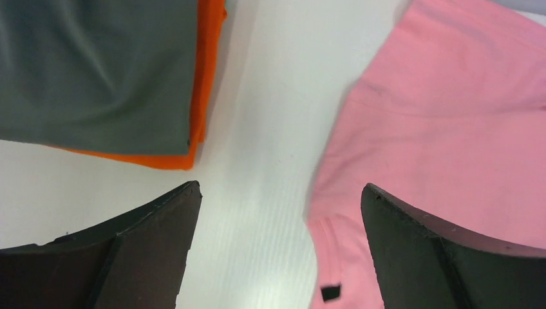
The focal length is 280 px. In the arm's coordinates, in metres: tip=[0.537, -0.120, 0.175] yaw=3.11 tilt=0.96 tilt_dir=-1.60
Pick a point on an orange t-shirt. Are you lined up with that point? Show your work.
Orange t-shirt: pixel (207, 70)
Where the gripper would land, going straight down: (278, 185)
Gap right in the picture ≈ -0.066 m
Gap up in the picture ≈ 0.107 m
Picture right, in the arm's axes = (cos(yaw), sin(yaw)) = (cos(3.11), sin(3.11)) = (-1.000, 0.032)
Picture up, in the arm's axes = (-sin(yaw), cos(yaw)) = (-0.032, -1.000)
Move = gap right × picture right + gap up × picture up = -0.066 × (-1.000, 0.032) + 0.107 × (-0.032, -1.000) = (0.063, -0.109) m
New position = tip + move = (0.537, -0.120) + (0.063, -0.109) = (0.600, -0.229) m
Length of the move = √(0.063² + (-0.109)²) = 0.126 m
Lined up (within 0.02 m)? 0.126 ≥ 0.02, so no
